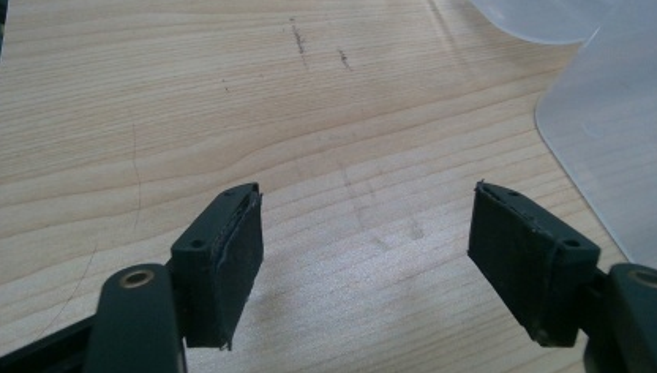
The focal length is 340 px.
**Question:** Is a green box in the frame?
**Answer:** No

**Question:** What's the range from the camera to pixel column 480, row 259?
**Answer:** 9.4 centimeters

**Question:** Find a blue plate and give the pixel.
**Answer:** No blue plate in this image

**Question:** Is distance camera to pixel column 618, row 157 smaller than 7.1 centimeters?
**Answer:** No

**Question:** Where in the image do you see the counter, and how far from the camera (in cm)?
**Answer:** column 232, row 98, 16.3 centimeters

